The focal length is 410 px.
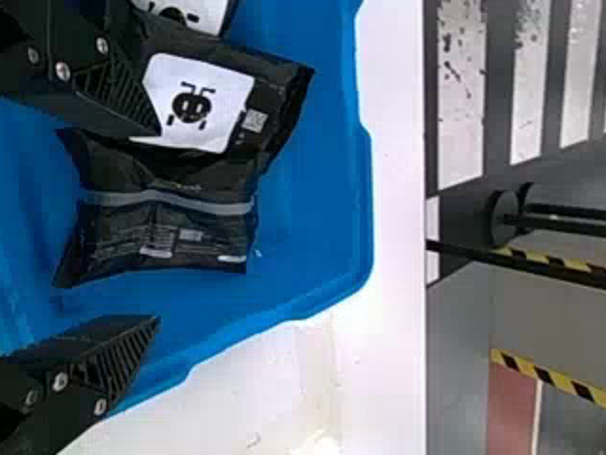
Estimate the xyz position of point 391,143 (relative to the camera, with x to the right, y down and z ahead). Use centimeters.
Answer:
(9.1, -8.8, 42.5)

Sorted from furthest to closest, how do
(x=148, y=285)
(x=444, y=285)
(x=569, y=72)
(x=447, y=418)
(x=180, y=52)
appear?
(x=569, y=72) > (x=447, y=418) > (x=444, y=285) > (x=148, y=285) > (x=180, y=52)

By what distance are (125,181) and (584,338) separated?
2.492 meters

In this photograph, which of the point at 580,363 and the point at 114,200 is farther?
the point at 580,363

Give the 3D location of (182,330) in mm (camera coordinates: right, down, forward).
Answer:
(-73, 63, 249)

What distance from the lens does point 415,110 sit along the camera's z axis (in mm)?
443

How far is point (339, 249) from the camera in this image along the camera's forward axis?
32.0 cm

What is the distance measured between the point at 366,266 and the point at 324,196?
0.063m

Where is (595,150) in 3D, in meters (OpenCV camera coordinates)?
(2.335, -0.614, 3.257)

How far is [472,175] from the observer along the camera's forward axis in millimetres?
2055

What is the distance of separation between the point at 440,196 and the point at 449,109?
39.3cm

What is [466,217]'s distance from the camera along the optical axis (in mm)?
2085

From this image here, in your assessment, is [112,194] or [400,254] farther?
[400,254]

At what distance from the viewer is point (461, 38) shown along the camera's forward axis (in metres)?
1.802

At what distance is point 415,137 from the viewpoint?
17.73 inches

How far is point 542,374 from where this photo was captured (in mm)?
2299

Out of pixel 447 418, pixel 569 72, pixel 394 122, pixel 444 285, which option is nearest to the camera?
pixel 394 122

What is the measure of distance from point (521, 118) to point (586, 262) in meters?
0.854

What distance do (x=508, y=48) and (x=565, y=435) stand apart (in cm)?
365.3

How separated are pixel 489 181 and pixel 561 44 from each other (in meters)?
1.119

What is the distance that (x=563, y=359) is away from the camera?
2189 millimetres

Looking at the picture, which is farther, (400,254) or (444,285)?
(444,285)

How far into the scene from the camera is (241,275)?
306 millimetres
